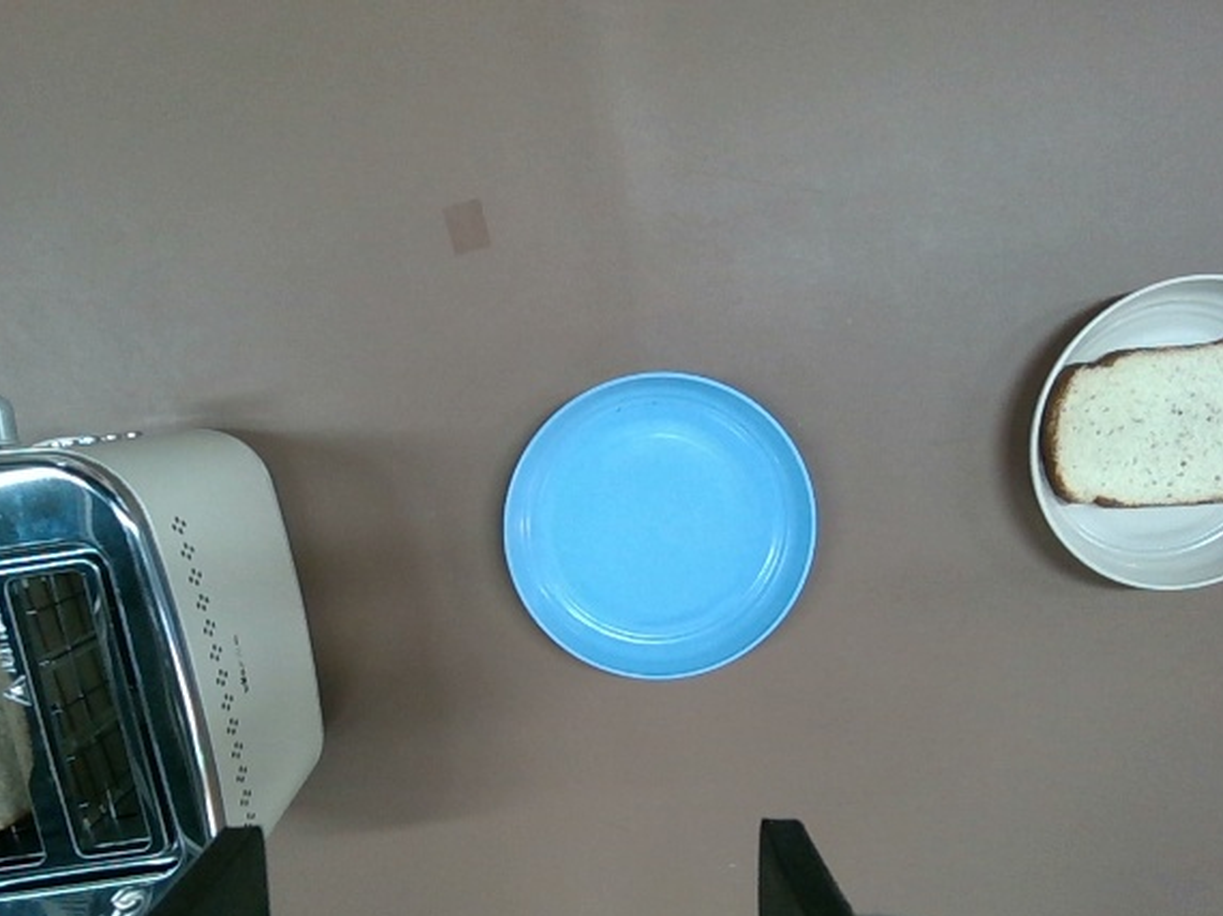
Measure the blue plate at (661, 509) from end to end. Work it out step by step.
Actual span ≈ 19.8 cm
Opposite edges: (505, 526), (814, 526)
Span in the image = 814 - 505 = 309 px
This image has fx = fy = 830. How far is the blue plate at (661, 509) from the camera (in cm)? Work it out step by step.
Distance = focal length · actual span / span in the image = 830 · 19.8 / 309 = 53.2 cm
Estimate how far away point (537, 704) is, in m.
0.576
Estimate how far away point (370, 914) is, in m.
0.606
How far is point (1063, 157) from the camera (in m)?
0.513
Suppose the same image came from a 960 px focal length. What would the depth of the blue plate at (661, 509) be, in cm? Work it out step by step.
Distance = focal length · actual span / span in the image = 960 · 19.8 / 309 = 61.5 cm
